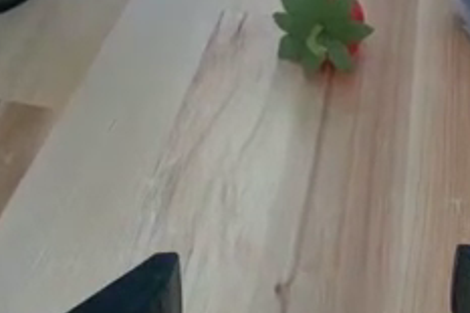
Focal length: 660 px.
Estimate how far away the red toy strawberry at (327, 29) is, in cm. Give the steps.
Real span ~ 3.3 cm
Opposite edges: (283, 7), (357, 44)
Span in the image = sqrt((357 - 283)**2 + (44 - 7)**2) = 83 px
Depth = focal length * real span / span in the image = 660 * 3.3 / 83 = 26.2 cm
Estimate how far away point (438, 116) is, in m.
0.253
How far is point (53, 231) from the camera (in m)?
0.213
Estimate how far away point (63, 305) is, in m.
0.195
